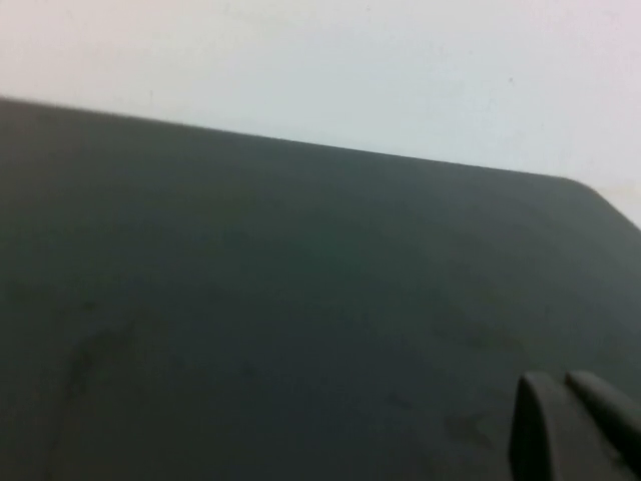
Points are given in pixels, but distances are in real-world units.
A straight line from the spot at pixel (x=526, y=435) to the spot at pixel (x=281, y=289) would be 0.300m long.
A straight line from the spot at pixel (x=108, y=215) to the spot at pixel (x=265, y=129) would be 0.239m long.
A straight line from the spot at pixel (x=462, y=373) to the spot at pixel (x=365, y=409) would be 0.077m long.
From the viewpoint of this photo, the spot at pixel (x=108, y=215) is 0.424m away.
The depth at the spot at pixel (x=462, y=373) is 0.371m.
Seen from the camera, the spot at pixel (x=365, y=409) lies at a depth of 0.327m.
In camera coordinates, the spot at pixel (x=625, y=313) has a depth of 0.486m.
